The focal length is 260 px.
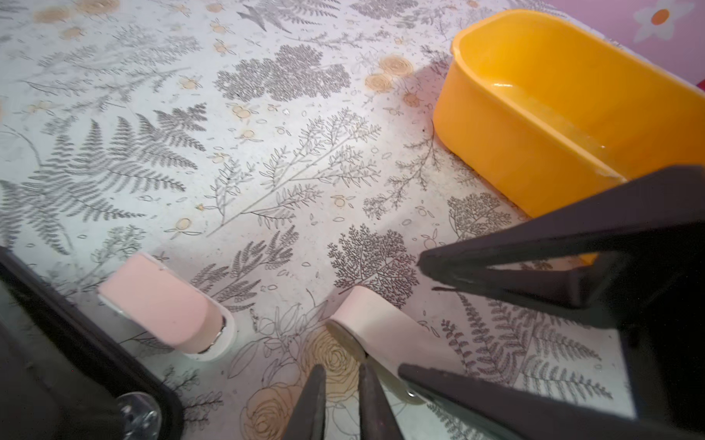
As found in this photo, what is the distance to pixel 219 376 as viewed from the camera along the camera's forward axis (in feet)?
0.432

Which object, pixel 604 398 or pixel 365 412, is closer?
pixel 365 412

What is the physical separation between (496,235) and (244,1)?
390mm

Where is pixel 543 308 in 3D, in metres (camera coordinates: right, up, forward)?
(0.079, -0.035, 0.109)

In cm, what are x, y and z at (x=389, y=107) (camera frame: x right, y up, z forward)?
(3.6, 10.4, 26.2)

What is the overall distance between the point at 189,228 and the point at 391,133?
0.591ft

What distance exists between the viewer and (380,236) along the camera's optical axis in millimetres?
188

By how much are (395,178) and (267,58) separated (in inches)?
7.28

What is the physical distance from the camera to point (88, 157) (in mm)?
183

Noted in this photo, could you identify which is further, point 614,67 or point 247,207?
point 614,67

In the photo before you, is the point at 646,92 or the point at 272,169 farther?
the point at 646,92

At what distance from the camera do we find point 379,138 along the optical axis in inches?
9.37

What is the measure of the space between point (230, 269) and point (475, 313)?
160 millimetres

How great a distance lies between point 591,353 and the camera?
169 millimetres

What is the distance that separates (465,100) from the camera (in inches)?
7.79

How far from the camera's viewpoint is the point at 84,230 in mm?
158

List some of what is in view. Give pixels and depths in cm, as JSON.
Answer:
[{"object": "yellow tray", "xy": [506, 139], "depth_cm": 18.9}]

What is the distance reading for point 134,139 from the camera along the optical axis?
0.648 ft
